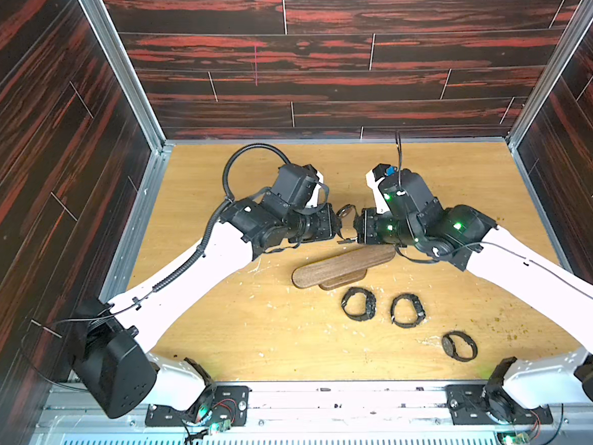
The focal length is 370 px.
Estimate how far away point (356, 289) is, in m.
0.896
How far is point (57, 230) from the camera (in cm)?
79.0
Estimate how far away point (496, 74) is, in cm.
106.1
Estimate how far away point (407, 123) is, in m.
1.200
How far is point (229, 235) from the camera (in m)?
0.518
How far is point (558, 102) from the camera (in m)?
1.046
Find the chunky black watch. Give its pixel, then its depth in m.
(370, 309), 0.840 m
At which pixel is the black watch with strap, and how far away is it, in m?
(421, 314), 0.838 m
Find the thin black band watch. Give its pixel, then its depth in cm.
(449, 346), 80.8 cm
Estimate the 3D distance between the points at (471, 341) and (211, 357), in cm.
58.0
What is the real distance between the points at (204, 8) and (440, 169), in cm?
80.0
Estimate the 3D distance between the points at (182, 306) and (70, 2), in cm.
77.3
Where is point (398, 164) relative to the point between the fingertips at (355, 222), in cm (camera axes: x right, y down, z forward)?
6.9, -11.6, -9.2
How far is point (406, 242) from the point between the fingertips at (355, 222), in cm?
17.5
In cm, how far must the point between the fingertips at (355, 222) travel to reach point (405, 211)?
20.7
